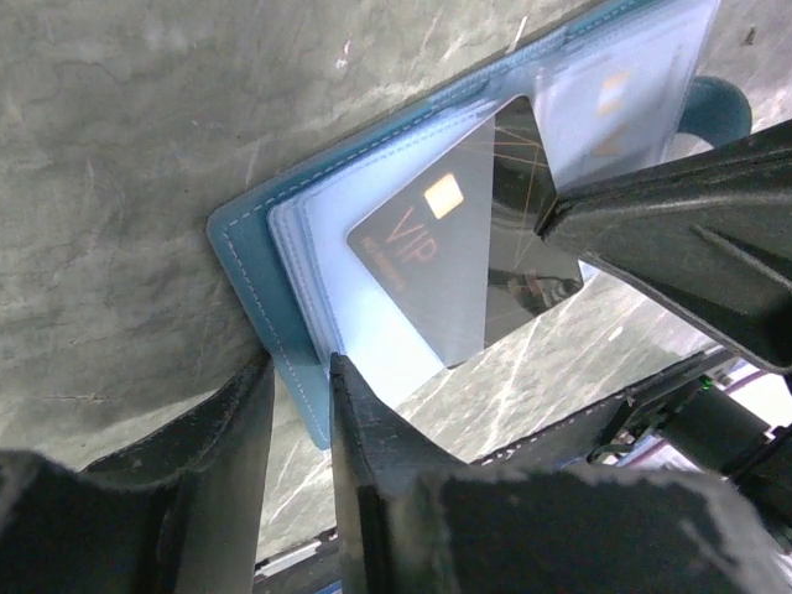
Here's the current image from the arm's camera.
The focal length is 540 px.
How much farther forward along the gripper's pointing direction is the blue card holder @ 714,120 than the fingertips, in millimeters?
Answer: around 81 millimeters
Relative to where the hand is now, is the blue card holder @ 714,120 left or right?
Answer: right
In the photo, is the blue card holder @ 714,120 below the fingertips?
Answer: no
